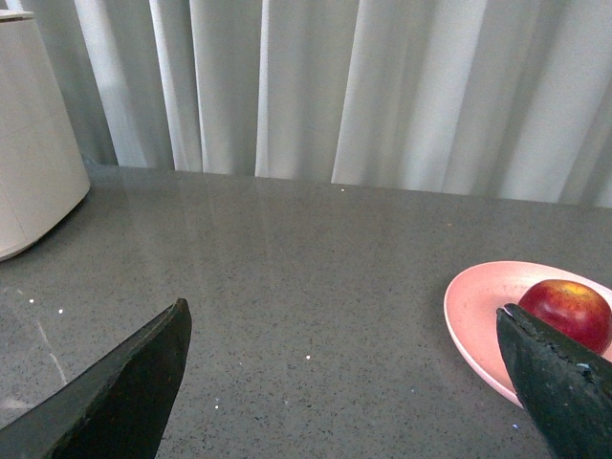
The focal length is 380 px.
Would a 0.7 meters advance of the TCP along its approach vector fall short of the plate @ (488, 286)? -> no
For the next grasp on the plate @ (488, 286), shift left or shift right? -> right
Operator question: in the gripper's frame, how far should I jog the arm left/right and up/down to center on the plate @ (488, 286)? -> right: 0.216 meters, then down: 0.218 meters
